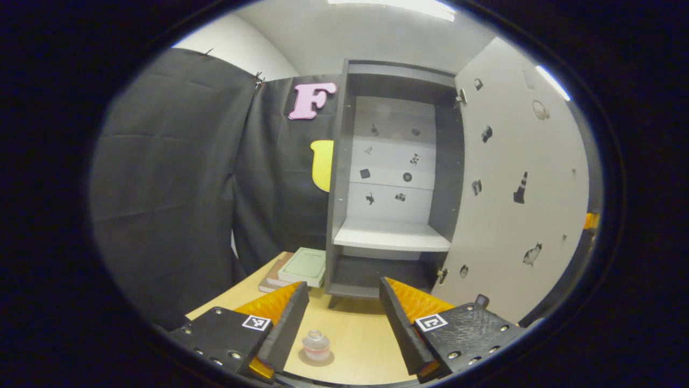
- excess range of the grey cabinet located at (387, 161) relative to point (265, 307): 23.0 inches
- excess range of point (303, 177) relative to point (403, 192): 8.5 inches
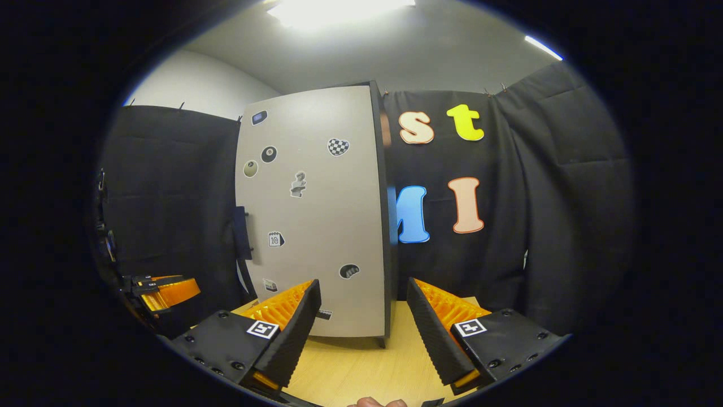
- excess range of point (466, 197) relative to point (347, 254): 16.8 inches
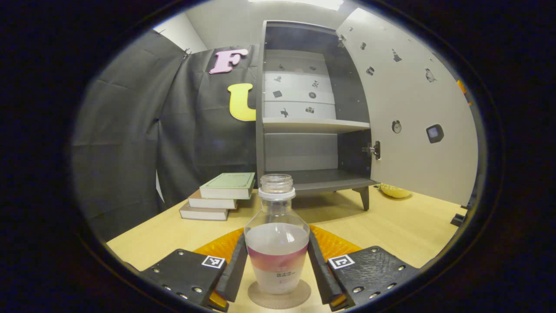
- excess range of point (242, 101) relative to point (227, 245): 26.0 inches
